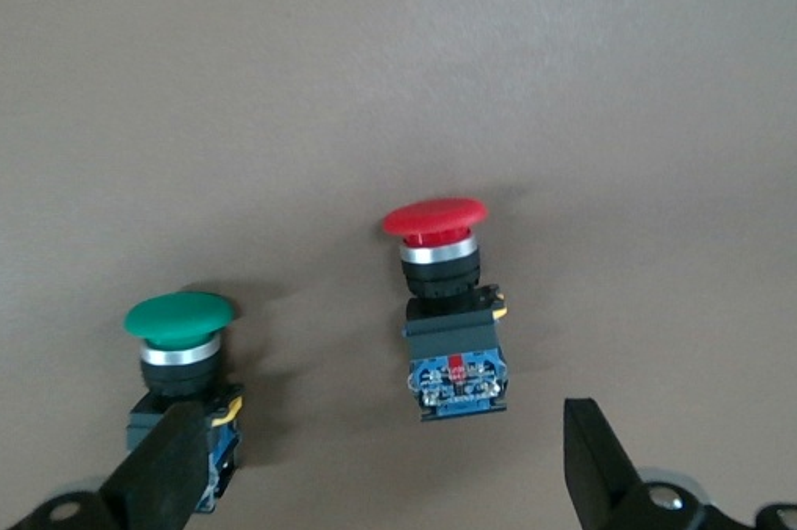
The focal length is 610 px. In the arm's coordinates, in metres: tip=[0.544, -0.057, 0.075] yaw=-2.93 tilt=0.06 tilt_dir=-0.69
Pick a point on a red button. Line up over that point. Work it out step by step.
Red button: at (433, 223)
Where the gripper would land: (401, 336)
Gap right in the picture ≈ 0.012 m
Gap up in the picture ≈ 0.043 m
Picture right, in the arm's axes = (cos(yaw), sin(yaw)) = (cos(-2.93), sin(-2.93)) = (-0.978, -0.210)
Picture up, in the arm's axes = (-sin(yaw), cos(yaw)) = (0.210, -0.978)
Move = gap right · picture right + gap up · picture up = 0.012 · (-0.978, -0.210) + 0.043 · (0.210, -0.978) = (-0.003, -0.045) m
Goal = tip + move = (0.544, -0.057) + (-0.003, -0.045) = (0.541, -0.102) m
Distance to move = √((-0.003)² + (-0.045)²) = 0.045 m
Lined up to begin with (within 0.02 m)? 0.045 ≥ 0.02, so no
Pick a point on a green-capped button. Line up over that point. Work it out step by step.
Green-capped button: at (176, 320)
Where the gripper would land: (401, 336)
Gap right in the picture ≈ -0.085 m
Gap up in the picture ≈ 0.007 m
Picture right, in the arm's axes = (cos(yaw), sin(yaw)) = (cos(-2.93), sin(-2.93)) = (-0.978, -0.210)
Picture up, in the arm's axes = (-sin(yaw), cos(yaw)) = (0.210, -0.978)
Move = gap right · picture right + gap up · picture up = -0.085 · (-0.978, -0.210) + 0.007 · (0.210, -0.978) = (0.085, 0.011) m
Goal = tip + move = (0.544, -0.057) + (0.085, 0.011) = (0.629, -0.046) m
Distance to move = √(0.085² + 0.011²) = 0.086 m
Lined up to begin with (within 0.02 m)? 0.086 ≥ 0.02, so no
